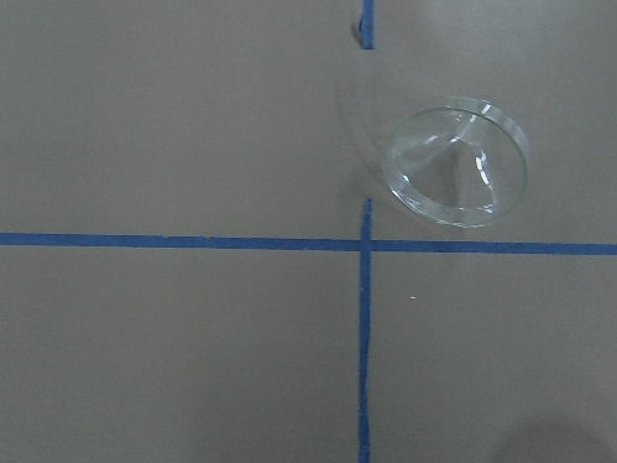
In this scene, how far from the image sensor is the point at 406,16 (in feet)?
1.69

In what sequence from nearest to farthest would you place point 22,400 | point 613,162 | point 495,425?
point 22,400, point 495,425, point 613,162

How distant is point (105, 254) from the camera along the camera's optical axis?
465 mm

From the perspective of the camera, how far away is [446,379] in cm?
48.1

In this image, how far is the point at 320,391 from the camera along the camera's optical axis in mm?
469

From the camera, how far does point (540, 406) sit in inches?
19.10

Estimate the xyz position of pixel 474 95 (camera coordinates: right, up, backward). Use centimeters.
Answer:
(14.8, 12.1, -51.3)

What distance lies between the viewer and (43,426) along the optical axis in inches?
17.56

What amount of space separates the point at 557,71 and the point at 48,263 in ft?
1.55

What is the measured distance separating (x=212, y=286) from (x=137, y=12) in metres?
0.25

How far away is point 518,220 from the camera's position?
0.50m

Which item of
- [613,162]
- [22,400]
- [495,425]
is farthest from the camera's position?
[613,162]

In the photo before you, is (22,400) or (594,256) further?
(594,256)

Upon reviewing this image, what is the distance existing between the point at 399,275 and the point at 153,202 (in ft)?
0.70

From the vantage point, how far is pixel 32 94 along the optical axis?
18.67 inches

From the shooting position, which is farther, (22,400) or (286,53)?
(286,53)

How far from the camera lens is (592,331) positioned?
49.7 centimetres

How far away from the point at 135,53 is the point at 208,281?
0.675 feet

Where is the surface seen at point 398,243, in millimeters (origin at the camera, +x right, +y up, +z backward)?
(77, -10, -490)

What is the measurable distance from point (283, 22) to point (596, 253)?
34.1cm

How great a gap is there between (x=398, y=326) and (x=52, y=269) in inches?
11.28

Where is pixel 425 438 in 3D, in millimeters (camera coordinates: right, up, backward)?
(95, -168, -473)

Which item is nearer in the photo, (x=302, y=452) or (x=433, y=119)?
(x=302, y=452)
